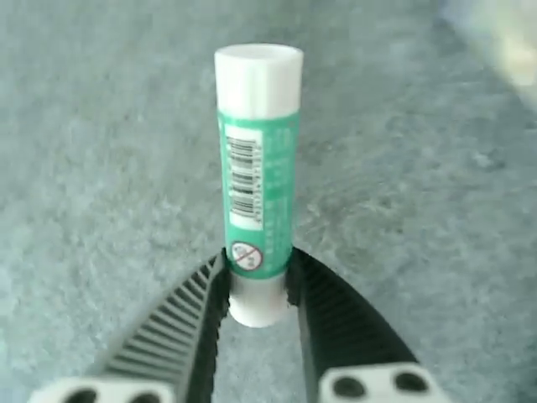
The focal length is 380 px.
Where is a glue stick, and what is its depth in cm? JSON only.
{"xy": [258, 75], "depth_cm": 9.6}
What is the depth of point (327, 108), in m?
0.265
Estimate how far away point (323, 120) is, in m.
0.265
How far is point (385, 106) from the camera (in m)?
0.261
